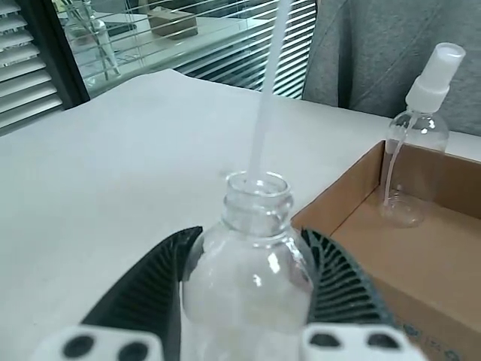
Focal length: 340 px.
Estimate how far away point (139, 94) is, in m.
0.62
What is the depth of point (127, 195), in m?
0.37
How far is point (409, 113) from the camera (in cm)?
24.7
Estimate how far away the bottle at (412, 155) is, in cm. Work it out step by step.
True size: about 14.5 cm
Opposite edges: (397, 224), (439, 43)
Size in the image = sqrt((439 - 397)^2 + (224 - 43)^2) = 186 px
Depth = focal length * true size / size in the image = 340 * 14.5 / 186 = 26.5 cm
